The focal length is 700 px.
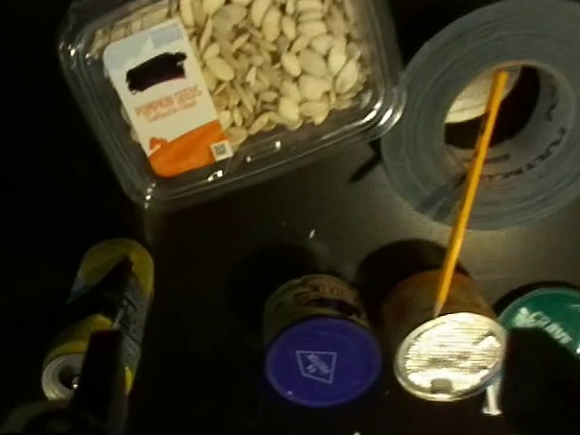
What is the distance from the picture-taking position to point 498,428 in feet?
2.200

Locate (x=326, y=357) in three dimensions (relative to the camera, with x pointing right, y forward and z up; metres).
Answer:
(0.027, 0.536, -0.106)

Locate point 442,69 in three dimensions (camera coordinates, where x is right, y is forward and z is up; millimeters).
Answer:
(89, 447, 88)

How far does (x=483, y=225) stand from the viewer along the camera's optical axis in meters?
0.505

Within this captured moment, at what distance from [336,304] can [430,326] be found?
6.9cm

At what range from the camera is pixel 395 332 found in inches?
21.80

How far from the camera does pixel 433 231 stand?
22.05 inches

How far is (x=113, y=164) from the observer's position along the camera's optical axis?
1.412ft

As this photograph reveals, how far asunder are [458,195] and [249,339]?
0.696 feet

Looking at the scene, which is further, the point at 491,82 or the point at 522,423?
the point at 491,82

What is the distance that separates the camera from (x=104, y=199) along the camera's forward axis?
0.517 m

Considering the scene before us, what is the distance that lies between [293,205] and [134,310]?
14.4 centimetres

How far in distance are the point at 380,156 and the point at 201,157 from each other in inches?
5.77

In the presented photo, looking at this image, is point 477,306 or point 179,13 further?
point 477,306

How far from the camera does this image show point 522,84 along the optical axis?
504 mm

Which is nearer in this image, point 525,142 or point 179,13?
point 179,13

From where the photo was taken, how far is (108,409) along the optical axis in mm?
121

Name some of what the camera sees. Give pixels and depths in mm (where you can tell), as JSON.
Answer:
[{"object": "clear seed box", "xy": [238, 56]}, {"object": "silver-topped tin", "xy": [449, 356], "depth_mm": 547}, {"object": "yellow can", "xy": [113, 279], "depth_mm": 484}]
